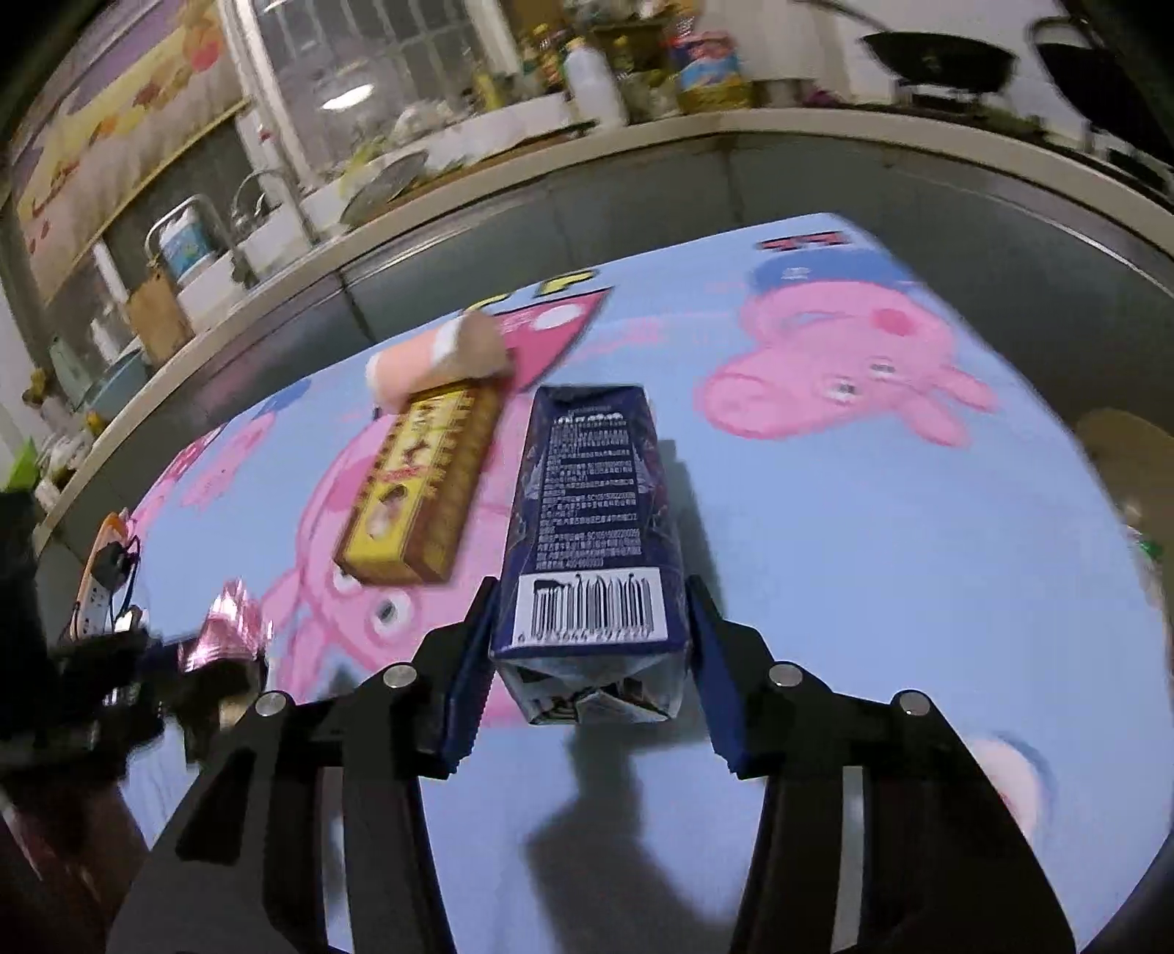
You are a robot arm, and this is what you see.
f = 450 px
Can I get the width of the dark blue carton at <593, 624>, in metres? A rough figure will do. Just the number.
0.04

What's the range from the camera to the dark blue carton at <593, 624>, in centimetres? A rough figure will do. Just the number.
9

